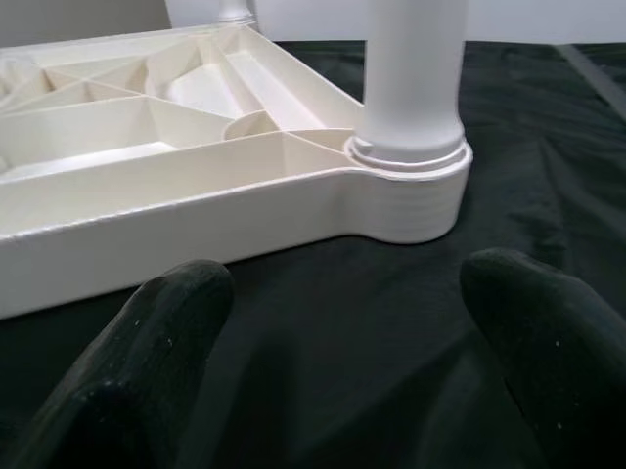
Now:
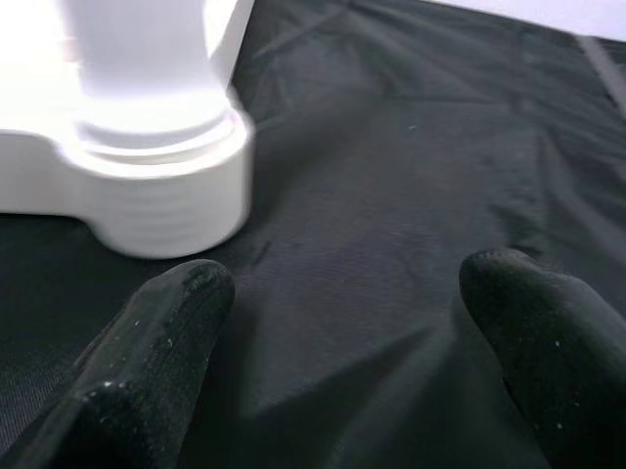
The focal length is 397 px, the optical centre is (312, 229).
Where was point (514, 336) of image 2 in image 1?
on the gripper
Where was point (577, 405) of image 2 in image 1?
on the gripper
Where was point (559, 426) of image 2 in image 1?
on the gripper
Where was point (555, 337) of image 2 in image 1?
on the gripper
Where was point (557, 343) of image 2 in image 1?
on the gripper
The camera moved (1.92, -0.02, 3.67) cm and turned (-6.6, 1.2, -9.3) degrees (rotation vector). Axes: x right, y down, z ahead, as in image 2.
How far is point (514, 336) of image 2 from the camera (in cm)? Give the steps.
In image 1: it moves with the camera, so can't triangulate
Depth ~ 7.5 cm
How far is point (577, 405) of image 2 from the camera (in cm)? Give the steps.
In image 1: it moves with the camera, so can't triangulate
Depth ~ 6.1 cm
